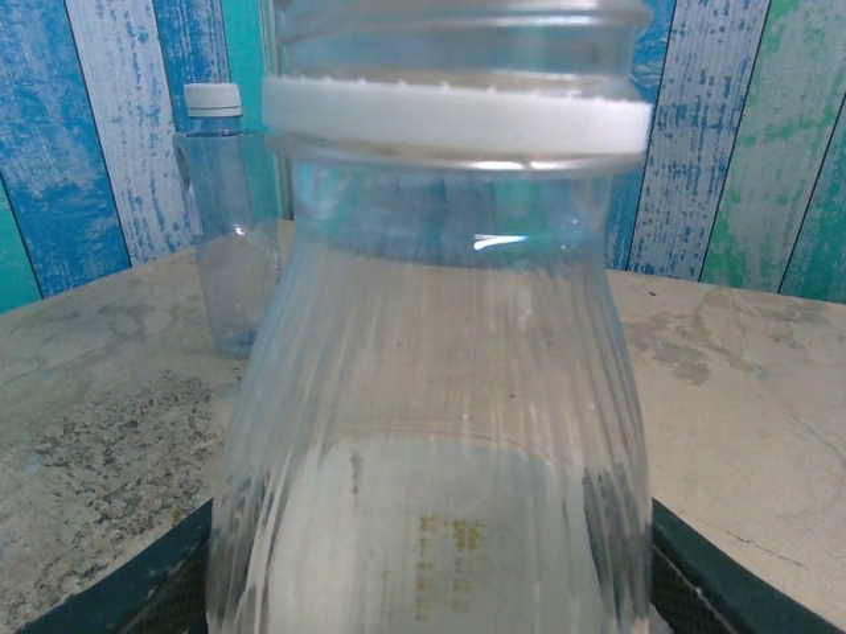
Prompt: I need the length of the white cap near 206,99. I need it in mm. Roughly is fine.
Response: 32

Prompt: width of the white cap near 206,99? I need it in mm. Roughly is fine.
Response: 19

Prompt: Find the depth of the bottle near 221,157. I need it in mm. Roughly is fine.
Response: 314

